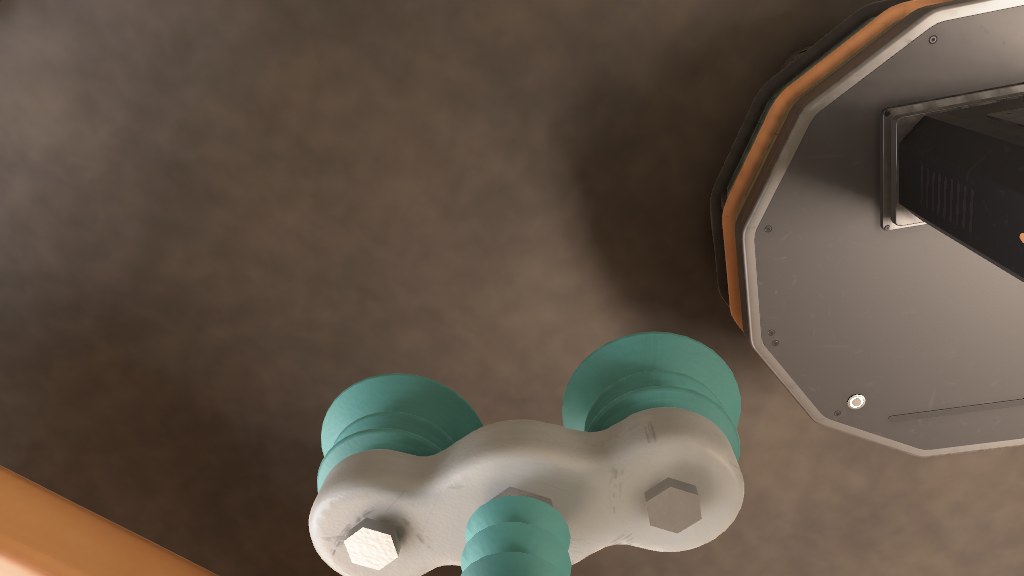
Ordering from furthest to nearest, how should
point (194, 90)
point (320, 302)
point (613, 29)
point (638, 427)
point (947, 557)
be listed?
point (947, 557)
point (320, 302)
point (194, 90)
point (613, 29)
point (638, 427)

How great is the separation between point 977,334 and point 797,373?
208mm

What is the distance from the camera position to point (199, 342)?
1174 mm

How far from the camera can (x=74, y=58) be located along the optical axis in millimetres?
1000

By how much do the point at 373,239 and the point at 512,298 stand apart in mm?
240

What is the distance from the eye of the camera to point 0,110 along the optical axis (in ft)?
3.400

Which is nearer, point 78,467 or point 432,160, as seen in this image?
point 432,160

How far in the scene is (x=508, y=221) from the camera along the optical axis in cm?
105.7

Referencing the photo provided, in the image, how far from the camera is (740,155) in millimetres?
900

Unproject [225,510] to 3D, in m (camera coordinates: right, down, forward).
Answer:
(-0.551, 0.428, 1.317)

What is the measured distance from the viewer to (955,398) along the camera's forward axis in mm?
846

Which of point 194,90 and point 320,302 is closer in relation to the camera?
point 194,90

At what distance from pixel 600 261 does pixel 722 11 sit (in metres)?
0.392

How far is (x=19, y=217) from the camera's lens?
110.3cm

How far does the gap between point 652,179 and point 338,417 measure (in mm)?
940

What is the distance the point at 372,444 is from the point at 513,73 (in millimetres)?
917

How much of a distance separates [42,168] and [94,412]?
1.477 ft

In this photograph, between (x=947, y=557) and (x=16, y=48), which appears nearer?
(x=16, y=48)

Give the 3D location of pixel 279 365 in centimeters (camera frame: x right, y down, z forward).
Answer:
(-40.2, 13.4, 118.3)

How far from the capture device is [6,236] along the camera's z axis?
111.8 cm

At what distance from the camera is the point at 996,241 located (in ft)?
1.865

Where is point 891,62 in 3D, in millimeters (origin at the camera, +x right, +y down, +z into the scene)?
(389, -231, 701)

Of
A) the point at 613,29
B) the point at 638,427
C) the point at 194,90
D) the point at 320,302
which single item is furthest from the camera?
the point at 320,302
